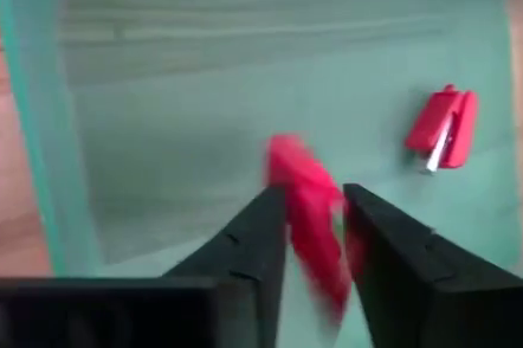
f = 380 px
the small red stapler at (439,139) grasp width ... 1.0 in.
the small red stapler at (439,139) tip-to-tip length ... 1.8 in.
